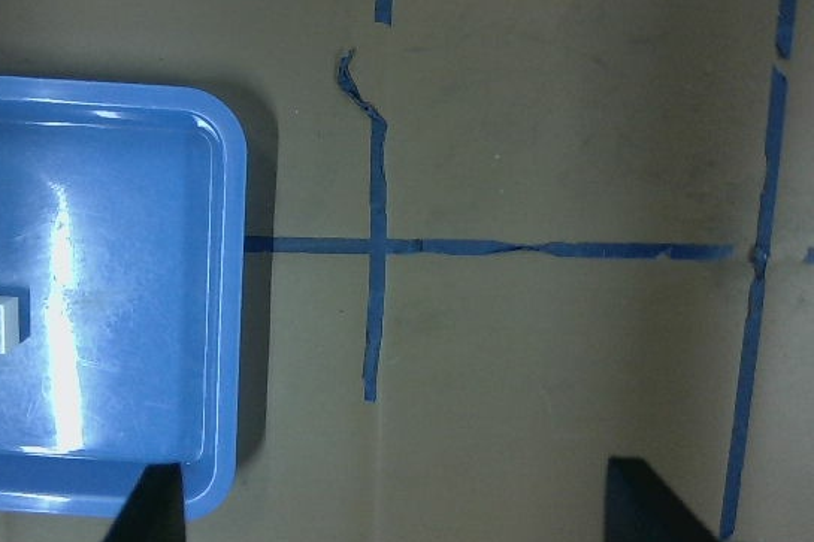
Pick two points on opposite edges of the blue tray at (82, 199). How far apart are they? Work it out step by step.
True size ≈ 26.1 cm
Edges: (39, 510), (53, 81)
Size in pixels = sqrt((53 - 39)^2 + (510 - 81)^2) = 429 px
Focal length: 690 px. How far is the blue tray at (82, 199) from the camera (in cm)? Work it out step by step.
Depth = focal length * true size / size in pixels = 690 * 26.1 / 429 = 42.0 cm
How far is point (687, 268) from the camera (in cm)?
43.2
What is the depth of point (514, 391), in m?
0.445
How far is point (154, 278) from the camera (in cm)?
43.4
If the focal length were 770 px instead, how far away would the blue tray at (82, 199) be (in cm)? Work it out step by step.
Depth = focal length * true size / size in pixels = 770 * 26.1 / 429 = 46.8 cm
